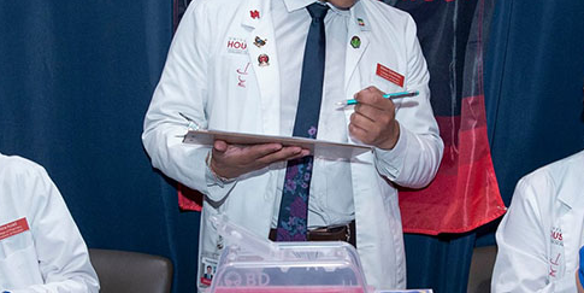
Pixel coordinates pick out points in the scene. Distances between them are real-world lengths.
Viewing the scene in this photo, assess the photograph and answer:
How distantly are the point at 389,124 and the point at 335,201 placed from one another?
0.31 metres

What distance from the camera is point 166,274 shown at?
2.41m

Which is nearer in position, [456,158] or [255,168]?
[255,168]

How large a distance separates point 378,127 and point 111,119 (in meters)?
1.05

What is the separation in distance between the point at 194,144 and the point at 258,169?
0.18 meters

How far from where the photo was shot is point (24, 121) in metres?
2.89

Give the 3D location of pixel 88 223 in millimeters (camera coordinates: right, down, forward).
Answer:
(-668, 254, 2993)

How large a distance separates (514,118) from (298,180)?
849mm

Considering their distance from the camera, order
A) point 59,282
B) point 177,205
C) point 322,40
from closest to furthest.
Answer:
point 59,282 < point 322,40 < point 177,205

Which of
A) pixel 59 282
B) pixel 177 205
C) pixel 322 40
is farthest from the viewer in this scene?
pixel 177 205

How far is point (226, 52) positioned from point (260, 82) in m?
0.12

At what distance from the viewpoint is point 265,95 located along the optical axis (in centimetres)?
246

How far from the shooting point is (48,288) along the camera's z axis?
2053 millimetres

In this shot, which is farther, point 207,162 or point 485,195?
point 485,195

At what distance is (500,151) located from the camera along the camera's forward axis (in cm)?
293

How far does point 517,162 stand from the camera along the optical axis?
115 inches

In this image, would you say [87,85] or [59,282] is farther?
[87,85]

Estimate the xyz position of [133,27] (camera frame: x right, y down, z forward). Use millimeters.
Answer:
(-505, -380, 2898)

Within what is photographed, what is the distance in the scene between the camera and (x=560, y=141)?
9.63 feet

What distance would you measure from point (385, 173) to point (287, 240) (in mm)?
324

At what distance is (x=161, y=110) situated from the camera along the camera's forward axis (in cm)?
247

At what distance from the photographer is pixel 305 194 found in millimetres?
2456

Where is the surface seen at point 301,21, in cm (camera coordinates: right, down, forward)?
(3, -35, 253)
